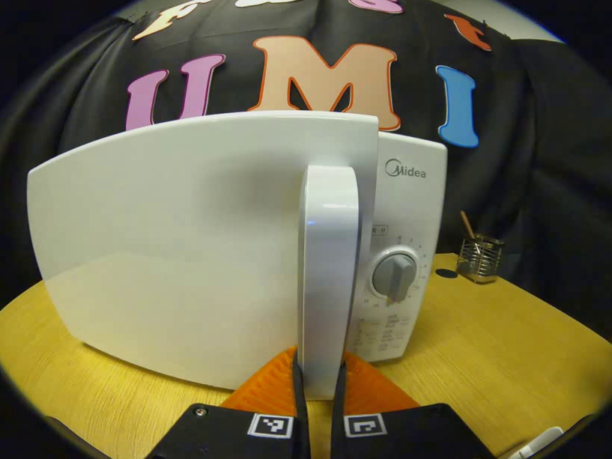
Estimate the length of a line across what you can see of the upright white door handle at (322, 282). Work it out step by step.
Actual size ≈ 1.8 cm
Edge pixels: (300, 282), (353, 282)
Size in the image = 353 - 300 = 53 px
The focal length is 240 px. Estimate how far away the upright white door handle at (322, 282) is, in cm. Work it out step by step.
Distance = focal length × actual size / size in the image = 240 × 1.8 / 53 = 8.2 cm
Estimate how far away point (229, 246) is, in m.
0.110
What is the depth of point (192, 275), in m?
0.115
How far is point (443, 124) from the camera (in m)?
0.453
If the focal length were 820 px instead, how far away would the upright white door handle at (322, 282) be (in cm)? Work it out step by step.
Distance = focal length × actual size / size in the image = 820 × 1.8 / 53 = 27.8 cm
